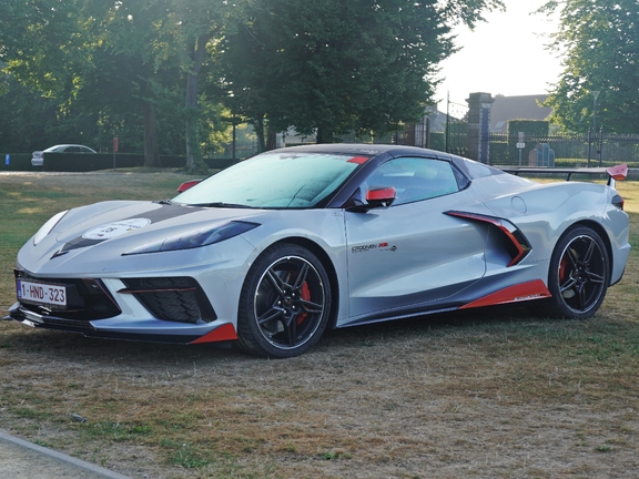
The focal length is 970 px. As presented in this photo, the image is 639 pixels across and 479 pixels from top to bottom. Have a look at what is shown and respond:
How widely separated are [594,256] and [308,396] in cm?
367

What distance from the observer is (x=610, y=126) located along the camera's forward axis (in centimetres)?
6124

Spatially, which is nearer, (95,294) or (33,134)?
(95,294)

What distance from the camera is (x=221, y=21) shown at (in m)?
37.0

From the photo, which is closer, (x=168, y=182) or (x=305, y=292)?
(x=305, y=292)

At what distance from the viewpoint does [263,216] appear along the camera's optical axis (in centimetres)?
596

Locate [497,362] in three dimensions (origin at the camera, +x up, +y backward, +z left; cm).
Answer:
(-75, -591, -109)

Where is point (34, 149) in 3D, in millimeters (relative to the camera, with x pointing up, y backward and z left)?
(6340, -67665, 19954)

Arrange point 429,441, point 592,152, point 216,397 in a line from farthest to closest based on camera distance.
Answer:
point 592,152, point 216,397, point 429,441

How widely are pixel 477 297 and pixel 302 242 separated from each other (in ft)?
5.42

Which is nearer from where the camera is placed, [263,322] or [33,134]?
[263,322]

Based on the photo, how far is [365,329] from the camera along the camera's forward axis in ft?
23.2

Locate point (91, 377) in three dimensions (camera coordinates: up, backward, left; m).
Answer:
(-0.76, -5.34, 1.26)

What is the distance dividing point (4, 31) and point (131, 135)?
3211 cm

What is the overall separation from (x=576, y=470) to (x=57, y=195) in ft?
78.6

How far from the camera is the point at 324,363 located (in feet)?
19.2

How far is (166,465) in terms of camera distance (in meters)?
3.76

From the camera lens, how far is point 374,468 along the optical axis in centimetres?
377

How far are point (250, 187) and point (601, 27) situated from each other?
190 feet

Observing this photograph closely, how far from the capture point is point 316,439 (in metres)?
4.16

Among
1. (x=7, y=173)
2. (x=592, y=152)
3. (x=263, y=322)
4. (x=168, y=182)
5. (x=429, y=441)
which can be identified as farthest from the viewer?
(x=592, y=152)

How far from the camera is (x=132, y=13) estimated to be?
40.3 meters

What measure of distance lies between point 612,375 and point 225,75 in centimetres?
3893
